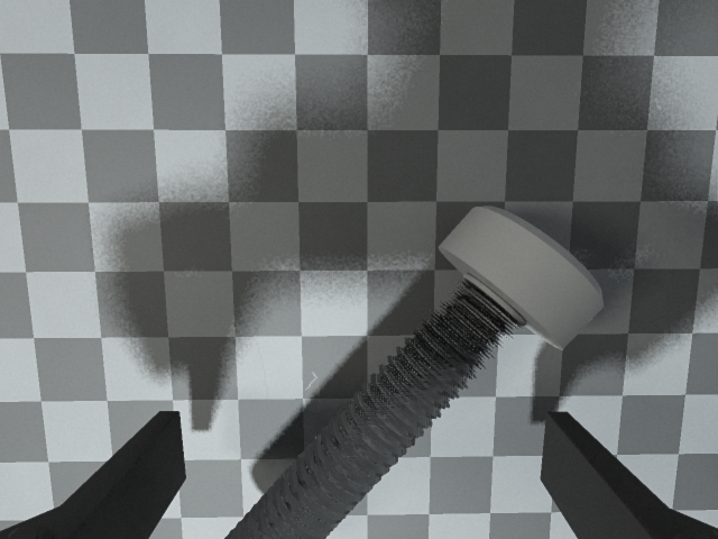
Between the bolt at [430, 370] and the spot at pixel [39, 503], the one lying at greater depth is the spot at pixel [39, 503].
The segment joining the bolt at [430, 370] and the spot at pixel [81, 87] has a length of 0.121 m.
The distance from the camera to the spot at pixel [81, 87] comes out to 0.107 m.
The range from the camera to the spot at pixel [74, 126] is 0.109 m.
A string stretched from the spot at pixel [39, 503] to the spot at pixel [121, 429] would measure 0.037 m.
The spot at pixel [121, 429] lies at roughly 0.121 m from the camera.
